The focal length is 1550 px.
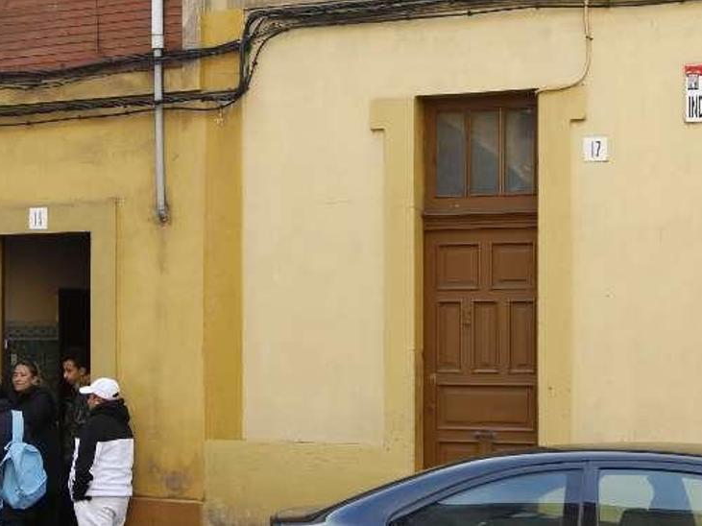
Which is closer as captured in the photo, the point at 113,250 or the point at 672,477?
the point at 672,477

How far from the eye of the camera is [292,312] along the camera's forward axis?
1131cm

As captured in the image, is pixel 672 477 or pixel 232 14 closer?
pixel 672 477

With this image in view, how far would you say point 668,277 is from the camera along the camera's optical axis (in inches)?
407

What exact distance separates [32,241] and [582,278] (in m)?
5.07

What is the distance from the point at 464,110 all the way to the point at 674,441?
2.81 metres

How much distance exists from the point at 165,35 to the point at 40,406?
2.95m

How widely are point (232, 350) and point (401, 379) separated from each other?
1388 mm

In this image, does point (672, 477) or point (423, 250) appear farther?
point (423, 250)

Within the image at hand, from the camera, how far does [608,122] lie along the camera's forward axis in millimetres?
10533

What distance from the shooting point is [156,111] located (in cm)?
1164

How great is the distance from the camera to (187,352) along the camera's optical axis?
11.5m

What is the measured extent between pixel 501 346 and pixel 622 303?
98 centimetres

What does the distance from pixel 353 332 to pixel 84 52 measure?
313cm

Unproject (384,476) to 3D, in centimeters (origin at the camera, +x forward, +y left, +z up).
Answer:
(1092, -24, -151)

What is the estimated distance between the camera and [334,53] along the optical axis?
11.2m

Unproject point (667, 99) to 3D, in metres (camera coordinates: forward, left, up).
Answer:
(10.38, -2.11, 1.09)

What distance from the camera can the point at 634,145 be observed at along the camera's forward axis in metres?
10.4

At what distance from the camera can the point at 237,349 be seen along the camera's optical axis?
1150cm

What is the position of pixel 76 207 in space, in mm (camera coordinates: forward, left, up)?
(12003, 2138, 430)

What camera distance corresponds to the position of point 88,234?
12.5 metres
